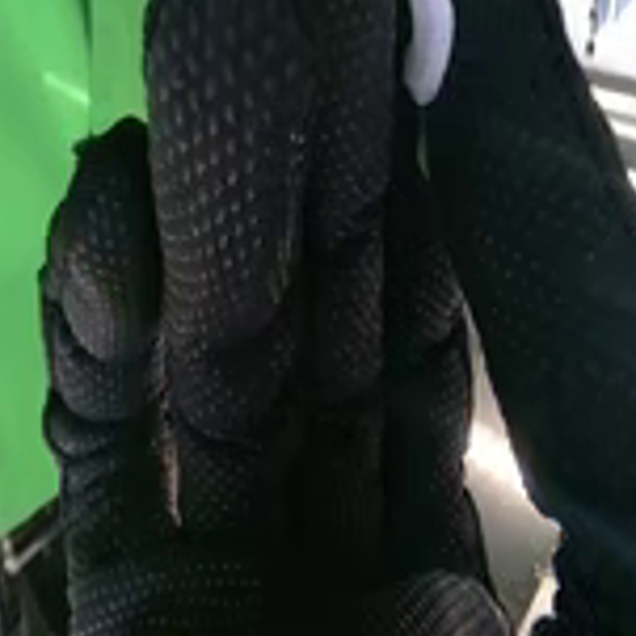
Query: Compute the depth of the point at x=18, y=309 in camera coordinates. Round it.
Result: 102 centimeters
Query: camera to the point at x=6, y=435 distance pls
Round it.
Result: 103 centimeters
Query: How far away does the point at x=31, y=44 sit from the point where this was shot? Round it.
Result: 96 centimeters
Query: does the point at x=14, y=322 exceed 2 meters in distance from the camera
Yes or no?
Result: no
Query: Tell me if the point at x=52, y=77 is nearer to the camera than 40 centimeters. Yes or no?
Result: no
